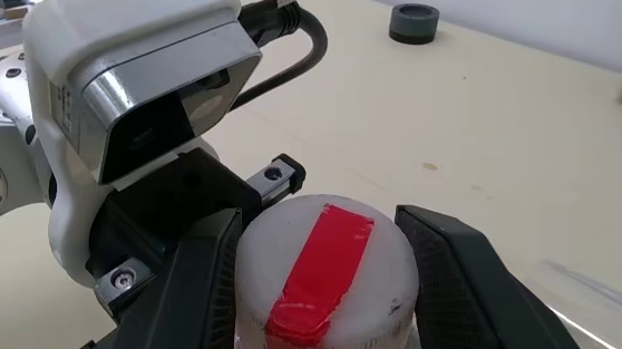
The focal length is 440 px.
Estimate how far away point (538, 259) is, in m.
0.284
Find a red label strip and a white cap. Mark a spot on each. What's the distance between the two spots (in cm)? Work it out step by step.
Red label strip: at (319, 281), depth: about 8.2 cm
White cap: at (363, 289), depth: about 8.1 cm
Gap in the image plane: about 0.8 cm
Depth gap = 8.2 - 8.1 = 0.1 cm
Total distance = sqrt(gap in the image plane^2 + depth gap^2) = sqrt(0.8^2 + 0.1^2) = 0.8 cm
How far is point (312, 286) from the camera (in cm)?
8.2
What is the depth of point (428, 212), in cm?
9.3
